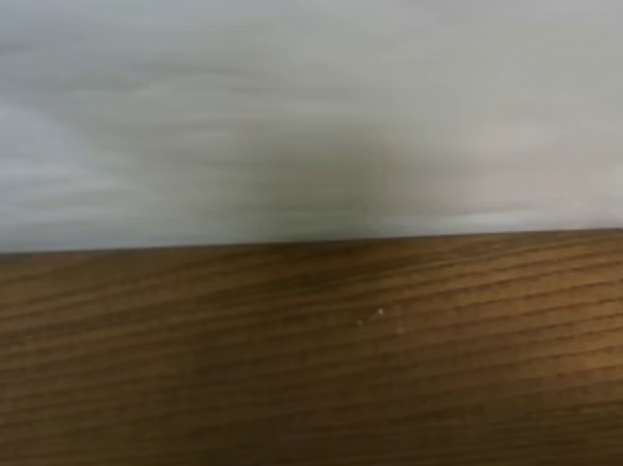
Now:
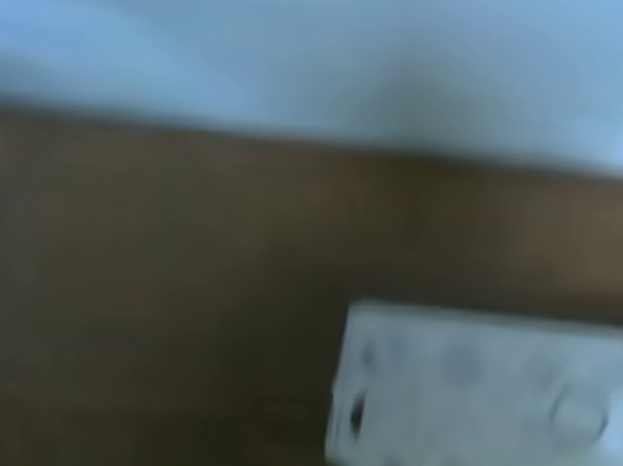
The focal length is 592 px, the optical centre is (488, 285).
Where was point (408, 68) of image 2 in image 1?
[429, 117]
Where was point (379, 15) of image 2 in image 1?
[386, 43]
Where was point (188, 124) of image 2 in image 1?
[120, 245]
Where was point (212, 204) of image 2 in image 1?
[166, 352]
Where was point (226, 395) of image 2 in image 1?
out of view
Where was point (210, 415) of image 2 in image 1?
out of view
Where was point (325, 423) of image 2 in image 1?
out of view
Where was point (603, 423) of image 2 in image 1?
out of view
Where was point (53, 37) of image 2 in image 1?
out of view
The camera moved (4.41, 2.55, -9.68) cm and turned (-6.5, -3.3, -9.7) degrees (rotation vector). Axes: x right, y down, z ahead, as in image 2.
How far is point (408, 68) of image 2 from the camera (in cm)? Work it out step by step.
Match in image 1: (429, 117)
Lens distortion: small
With the camera's turn undone = (429, 117) rotated by (6.5, 3.3, 9.7) degrees = (497, 38)
Parallax in x = 497 − 408 = 89 px
Pixels from centre = 497 − 488 = 9 px
Depth = (focal length × move right − pixels from centre × move ahead) / parallax = (592 × 4.41 − 9 × (-9.68)) / 89 = (2610.72 − (-87.12)) / 89 = 2697.84 / 89 = 30.3 cm
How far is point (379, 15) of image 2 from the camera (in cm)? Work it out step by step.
Match in image 1: (386, 43)
Lens distortion: small
With the camera's turn undone = (386, 43) rotated by (6.5, 3.3, 9.7) degrees = (466, -49)
Parallax in x = 466 − 379 = 87 px
Pixels from centre = 466 − 488 = -22 px
Depth = (focal length × move right − pixels from centre × move ahead) / parallax = (592 × 4.41 − (-22) × (-9.68)) / 87 = (2610.72 − 212.96) / 87 = 2397.76 / 87 = 27.6 cm
